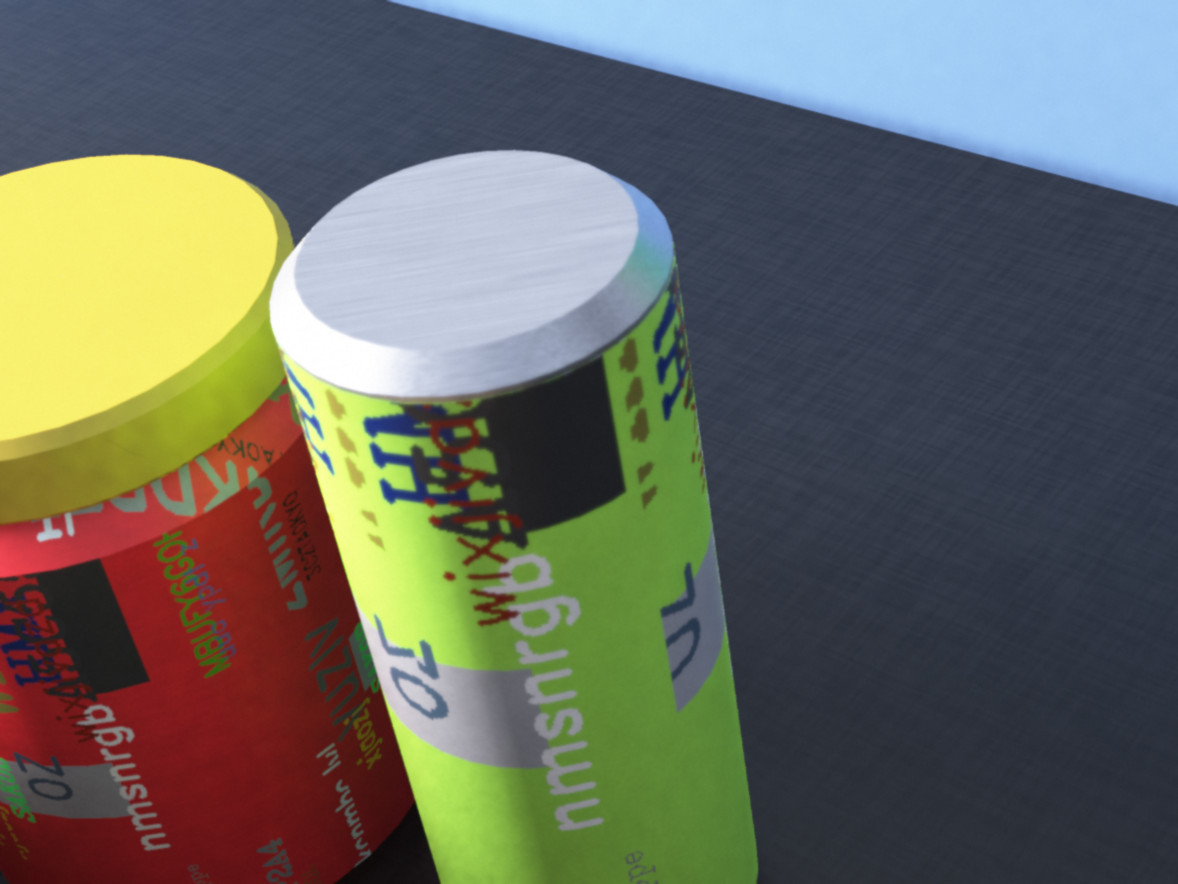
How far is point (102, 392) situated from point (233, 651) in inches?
1.88

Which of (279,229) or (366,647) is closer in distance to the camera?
(279,229)

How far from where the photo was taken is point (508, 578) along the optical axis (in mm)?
251

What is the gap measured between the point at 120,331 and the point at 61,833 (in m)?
0.087

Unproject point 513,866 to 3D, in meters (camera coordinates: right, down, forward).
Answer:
(-0.011, 0.064, 0.290)

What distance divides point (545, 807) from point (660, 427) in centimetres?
6.4

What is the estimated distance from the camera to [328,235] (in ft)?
0.839

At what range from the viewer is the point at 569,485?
0.799 ft

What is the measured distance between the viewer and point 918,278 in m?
0.458

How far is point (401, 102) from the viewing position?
0.560 m

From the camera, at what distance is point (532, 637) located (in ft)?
0.845

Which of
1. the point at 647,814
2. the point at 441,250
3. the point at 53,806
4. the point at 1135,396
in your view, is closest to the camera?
the point at 441,250

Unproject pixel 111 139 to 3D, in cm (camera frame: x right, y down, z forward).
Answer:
(-14.0, -8.8, 56.7)

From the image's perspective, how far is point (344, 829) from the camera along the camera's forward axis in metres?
0.332

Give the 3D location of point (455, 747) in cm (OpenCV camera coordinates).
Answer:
(-1.9, 4.4, 27.6)

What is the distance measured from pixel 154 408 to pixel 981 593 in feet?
0.573

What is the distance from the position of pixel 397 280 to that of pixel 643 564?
0.050 m

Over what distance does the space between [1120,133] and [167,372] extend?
289mm

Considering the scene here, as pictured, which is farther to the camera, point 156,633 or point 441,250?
point 156,633

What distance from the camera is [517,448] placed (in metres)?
0.238

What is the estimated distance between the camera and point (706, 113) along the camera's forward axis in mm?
530

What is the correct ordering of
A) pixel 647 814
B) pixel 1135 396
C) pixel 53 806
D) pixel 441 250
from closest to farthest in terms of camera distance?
pixel 441 250, pixel 647 814, pixel 53 806, pixel 1135 396

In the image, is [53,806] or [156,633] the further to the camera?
[53,806]
